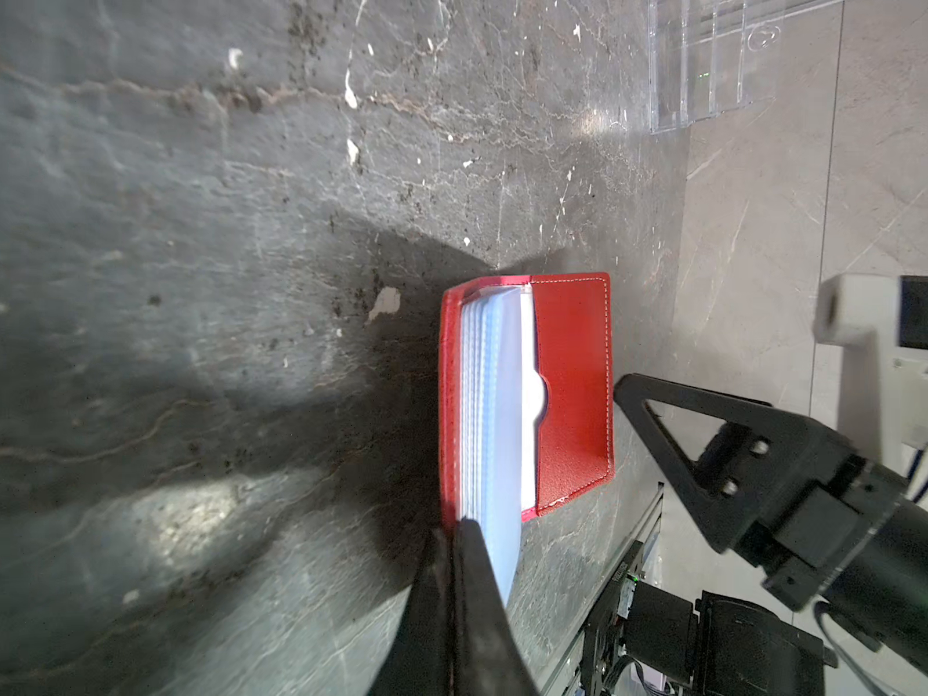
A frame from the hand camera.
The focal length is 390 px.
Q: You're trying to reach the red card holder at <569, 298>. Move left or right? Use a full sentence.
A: For alignment with the red card holder at <569, 298>, the direction of travel is right.
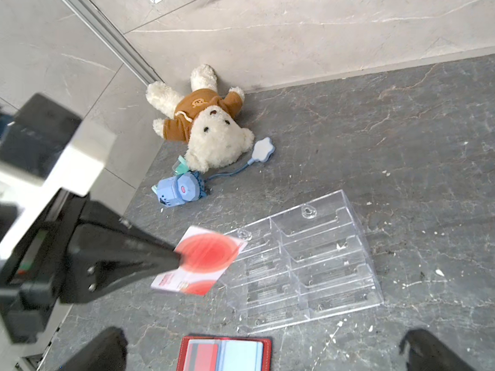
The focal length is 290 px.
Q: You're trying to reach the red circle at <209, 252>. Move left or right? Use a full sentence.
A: For alignment with the red circle at <209, 252>, the direction of travel is left.
